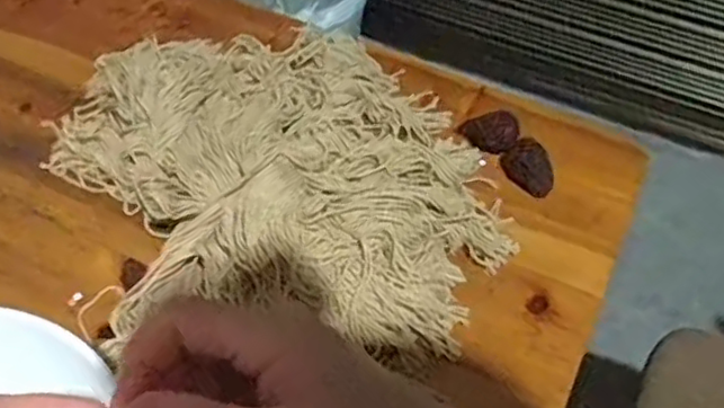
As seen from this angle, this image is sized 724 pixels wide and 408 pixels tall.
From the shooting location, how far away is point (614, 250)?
19.17 inches

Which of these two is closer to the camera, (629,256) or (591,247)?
(591,247)

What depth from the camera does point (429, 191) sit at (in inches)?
18.33

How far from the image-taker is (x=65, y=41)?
616mm

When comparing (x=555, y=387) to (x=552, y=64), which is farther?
(x=552, y=64)

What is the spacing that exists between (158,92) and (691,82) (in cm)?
125.2

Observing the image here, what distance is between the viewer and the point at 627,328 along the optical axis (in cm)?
125.1

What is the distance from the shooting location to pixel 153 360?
249 millimetres

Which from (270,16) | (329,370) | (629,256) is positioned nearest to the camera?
(329,370)

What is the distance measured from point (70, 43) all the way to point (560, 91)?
123.5cm

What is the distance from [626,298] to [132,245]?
1074 millimetres

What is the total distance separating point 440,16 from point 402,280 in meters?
1.315

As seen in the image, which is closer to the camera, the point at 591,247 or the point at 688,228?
the point at 591,247

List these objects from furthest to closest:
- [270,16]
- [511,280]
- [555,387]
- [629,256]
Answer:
[629,256], [270,16], [511,280], [555,387]

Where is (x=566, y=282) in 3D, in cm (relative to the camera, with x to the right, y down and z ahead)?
(13.8, 5.3, 46.6)

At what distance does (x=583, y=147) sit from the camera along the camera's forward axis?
1.747 ft

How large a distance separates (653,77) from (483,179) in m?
1.098

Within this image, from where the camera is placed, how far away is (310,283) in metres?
0.407

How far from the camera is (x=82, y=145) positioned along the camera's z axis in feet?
1.655

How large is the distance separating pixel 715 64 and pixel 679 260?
0.393 m

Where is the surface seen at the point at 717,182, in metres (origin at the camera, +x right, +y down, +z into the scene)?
(0.732, -0.045, 1.426)

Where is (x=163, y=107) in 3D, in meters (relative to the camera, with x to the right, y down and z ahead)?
(-0.138, -0.067, 0.486)

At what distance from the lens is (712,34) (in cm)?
132.2
